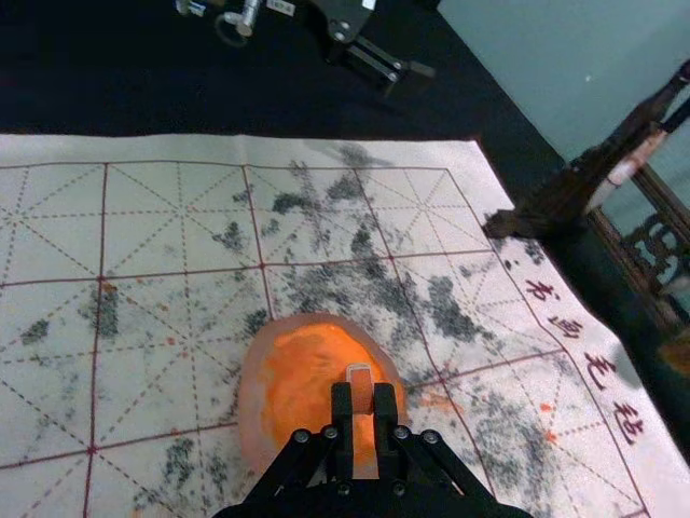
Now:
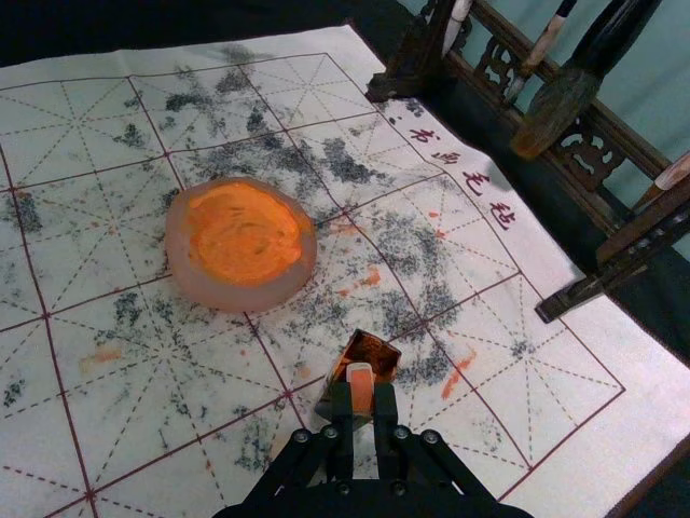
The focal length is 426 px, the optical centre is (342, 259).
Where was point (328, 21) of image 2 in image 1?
[454, 133]
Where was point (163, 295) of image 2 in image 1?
[221, 450]
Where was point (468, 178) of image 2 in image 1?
[590, 363]
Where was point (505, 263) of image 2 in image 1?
[626, 493]
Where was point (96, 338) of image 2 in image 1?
[136, 498]
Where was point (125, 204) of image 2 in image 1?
[207, 320]
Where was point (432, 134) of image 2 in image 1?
[551, 290]
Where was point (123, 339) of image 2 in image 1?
[165, 507]
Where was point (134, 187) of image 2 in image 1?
[220, 299]
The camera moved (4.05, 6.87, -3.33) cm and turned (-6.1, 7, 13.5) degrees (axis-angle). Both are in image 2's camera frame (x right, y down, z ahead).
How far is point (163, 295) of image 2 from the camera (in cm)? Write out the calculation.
Same point in image 1: (221, 450)
Lens distortion: small
Without the rotation = (221, 450) rotated by (6.1, -7, -13.5) degrees = (213, 432)
Parallax in y = 432 - 295 = 137 px
Pixels from centre = 432 - 259 = 173 px
Depth = (focal length * move down - pixels from centre * move ahead) / parallax = (426 * 6.87 - 173 * (-3.33)) / 137 = (2926.62 - (-576.09)) / 137 = 3502.71 / 137 = 25.6 cm
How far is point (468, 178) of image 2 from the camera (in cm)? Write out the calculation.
Same point in image 1: (590, 363)
Lens distortion: small
Without the rotation = (590, 363) rotated by (6.1, -7, -13.5) degrees = (533, 261)
Parallax in y = 261 - 178 = 83 px
Pixels from centre = 261 - 259 = 2 px
Depth = (focal length * move down - pixels from centre * move ahead) / parallax = (426 * 6.87 - 2 * (-3.33)) / 83 = (2926.62 - (-6.66)) / 83 = 2933.28 / 83 = 35.3 cm
